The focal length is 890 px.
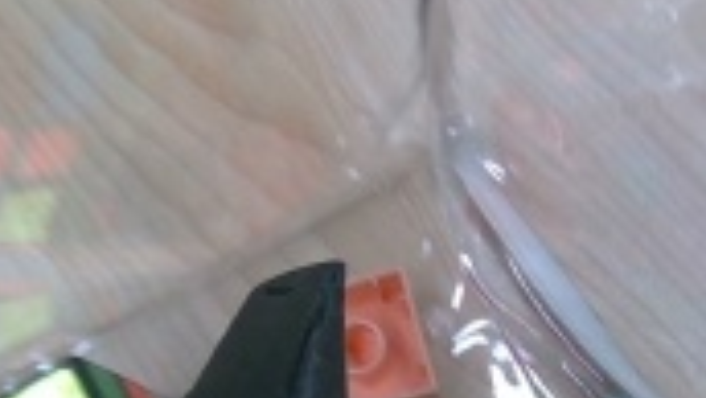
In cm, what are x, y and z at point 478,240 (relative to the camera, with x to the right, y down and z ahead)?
(3.4, 1.1, 23.7)

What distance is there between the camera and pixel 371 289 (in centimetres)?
21.4

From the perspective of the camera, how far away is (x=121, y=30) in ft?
0.895

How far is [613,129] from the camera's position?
0.246m

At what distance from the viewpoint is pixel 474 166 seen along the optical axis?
0.805ft

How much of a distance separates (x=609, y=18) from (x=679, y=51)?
0.022m

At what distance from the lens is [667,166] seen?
0.240 m

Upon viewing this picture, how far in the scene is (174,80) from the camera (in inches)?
10.43

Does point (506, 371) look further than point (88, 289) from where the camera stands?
No

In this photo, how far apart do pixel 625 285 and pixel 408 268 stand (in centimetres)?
5.8

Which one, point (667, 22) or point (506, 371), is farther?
point (667, 22)

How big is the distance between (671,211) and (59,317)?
165 millimetres

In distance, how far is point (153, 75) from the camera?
0.266m

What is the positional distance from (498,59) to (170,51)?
9.5 centimetres

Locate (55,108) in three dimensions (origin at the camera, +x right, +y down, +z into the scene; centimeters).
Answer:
(-8.2, -2.5, 26.5)

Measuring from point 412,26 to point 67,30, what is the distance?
0.328 feet

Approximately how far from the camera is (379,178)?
0.247 m

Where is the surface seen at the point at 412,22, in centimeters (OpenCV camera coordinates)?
(1.8, -5.1, 26.4)

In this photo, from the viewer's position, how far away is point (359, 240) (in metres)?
0.241

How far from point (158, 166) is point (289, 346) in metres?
0.178
